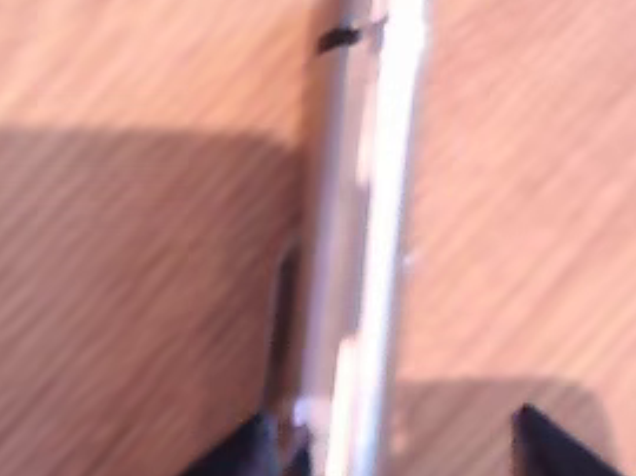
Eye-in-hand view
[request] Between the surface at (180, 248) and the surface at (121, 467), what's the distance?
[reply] 33mm
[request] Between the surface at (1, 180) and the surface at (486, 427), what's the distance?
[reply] 82mm
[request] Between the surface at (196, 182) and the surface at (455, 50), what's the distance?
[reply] 48mm
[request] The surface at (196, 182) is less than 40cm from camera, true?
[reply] Yes
